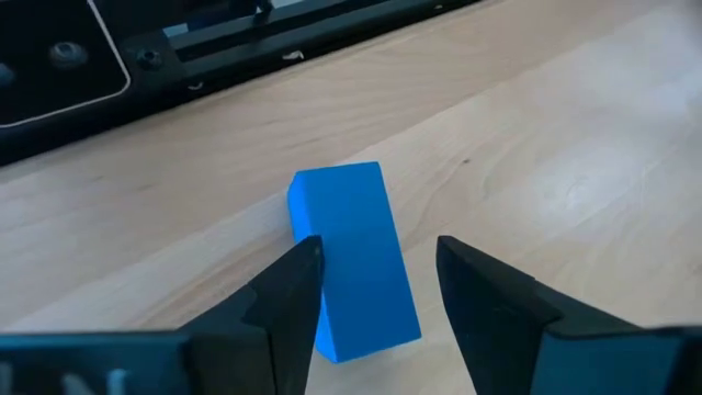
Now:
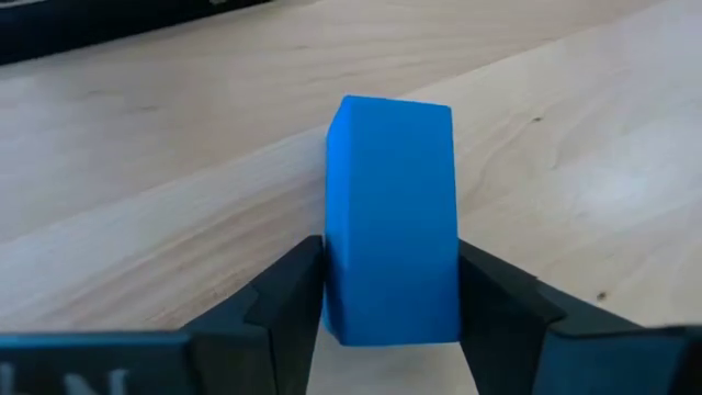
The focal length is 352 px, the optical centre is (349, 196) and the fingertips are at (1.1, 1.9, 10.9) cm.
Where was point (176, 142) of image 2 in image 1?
[170, 212]
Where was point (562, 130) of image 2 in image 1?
[487, 167]
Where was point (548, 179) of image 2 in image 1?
[481, 208]
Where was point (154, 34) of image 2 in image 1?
[146, 122]
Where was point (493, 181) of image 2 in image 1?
[434, 217]
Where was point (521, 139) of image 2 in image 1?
[455, 179]
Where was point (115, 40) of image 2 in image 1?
[112, 131]
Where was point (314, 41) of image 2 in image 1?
[279, 116]
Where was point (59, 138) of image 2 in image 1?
[73, 218]
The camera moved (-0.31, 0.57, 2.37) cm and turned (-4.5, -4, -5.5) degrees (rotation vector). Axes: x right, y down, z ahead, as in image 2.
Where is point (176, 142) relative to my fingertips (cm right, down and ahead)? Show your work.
Match in image 1: (170, 212)
Lens distortion: small
With the camera's turn undone = (170, 212) rotated by (4.5, 4, 5.5) degrees = (200, 169)
Disparity in y = 169 - 142 = 27 px
Pixels from centre = 169 - 196 = -27 px
Depth = (focal length * move down - pixels from centre * move ahead) / disparity = (352 * 0.57 - (-27) * 2.37) / 27 = (200.64 - (-63.99)) / 27 = 264.63 / 27 = 9.8 cm
Right of the camera = (x - centre x) * depth / focal length = (176 - 349) * 9.8 / 352 = -4.8 cm
Down from the camera = (y - centre y) * depth / focal length = (142 - 196) * 9.8 / 352 = -1.5 cm
From the fingertips = (right, down, depth) - fingertips = (-4.8, -1.5, 9.8) - (1.1, 1.9, 10.9) = (-5.9, -3.4, -1.1) cm
Between the fingers? no
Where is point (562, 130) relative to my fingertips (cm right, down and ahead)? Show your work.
Match in image 1: (487, 167)
Lens distortion: small
With the camera's turn undone = (487, 167) rotated by (4.5, 4, 5.5) degrees = (521, 153)
Disparity in x = 521 - 562 = -41 px
Pixels from centre = 521 - 349 = 172 px
Depth = (focal length * move right - pixels from centre * move ahead) / disparity = (352 * (-0.31) - 172 * 2.37) / (-41) = (-109.12 - 407.64) / (-41) = -516.76 / (-41) = 12.6 cm
Right of the camera = (x - centre x) * depth / focal length = (562 - 349) * 12.6 / 352 = 7.6 cm
Down from the camera = (y - centre y) * depth / focal length = (130 - 196) * 12.6 / 352 = -2.4 cm
From the fingertips = (right, down, depth) - fingertips = (7.6, -2.4, 12.6) - (1.1, 1.9, 10.9) = (6.5, -4.3, 1.7) cm
Between the fingers? no
